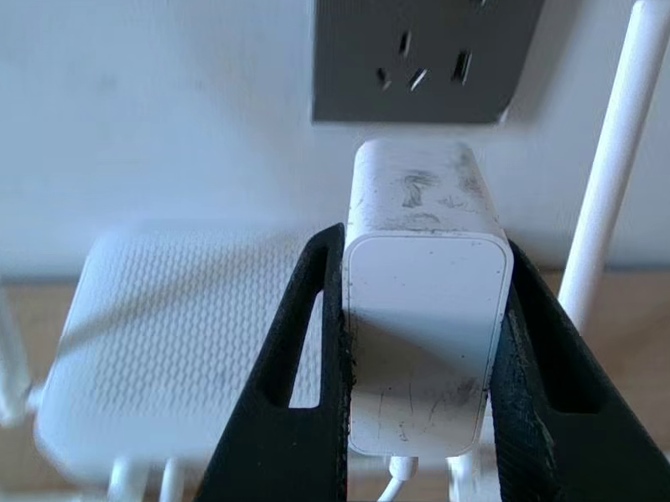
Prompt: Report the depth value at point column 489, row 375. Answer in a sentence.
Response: That's 10.7 cm.

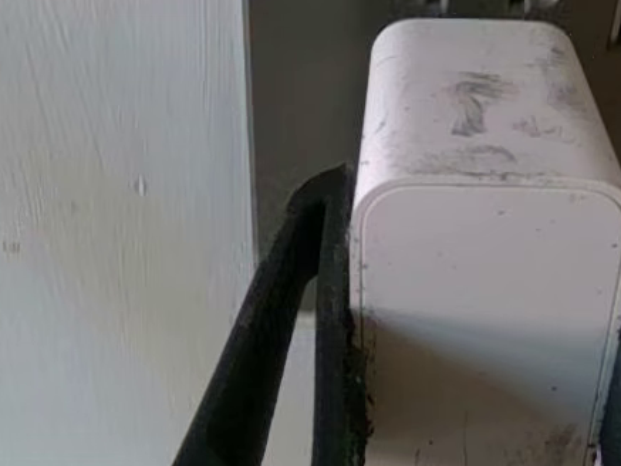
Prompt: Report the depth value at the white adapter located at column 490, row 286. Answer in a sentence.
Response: That's 9.9 cm.

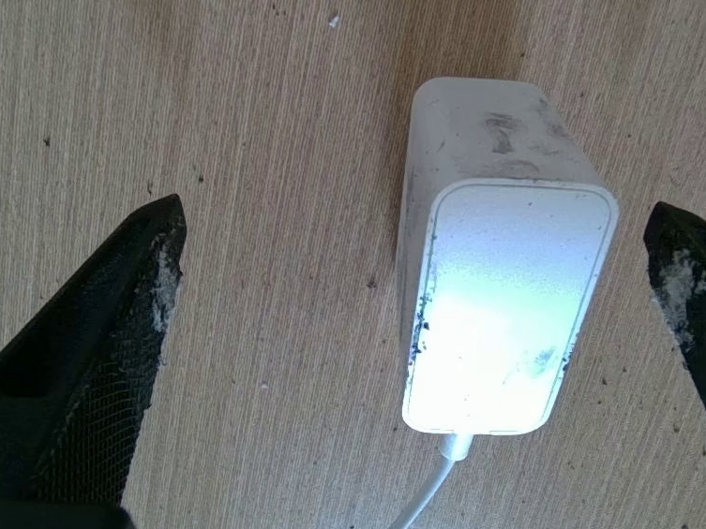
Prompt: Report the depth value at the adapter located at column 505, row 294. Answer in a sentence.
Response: That's 9.8 cm.

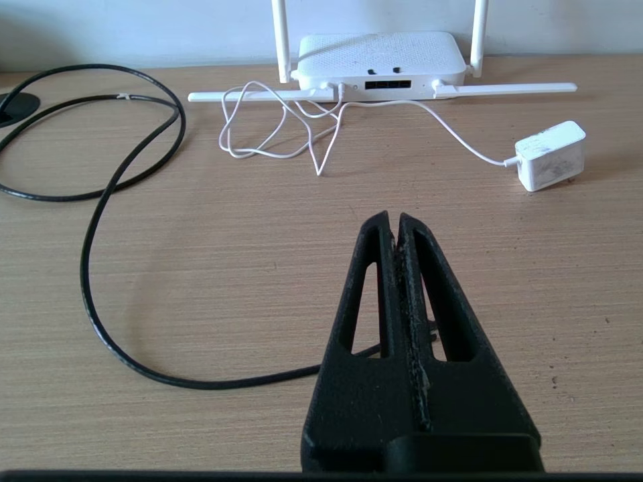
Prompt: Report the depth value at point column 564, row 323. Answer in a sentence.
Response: That's 30.4 cm.

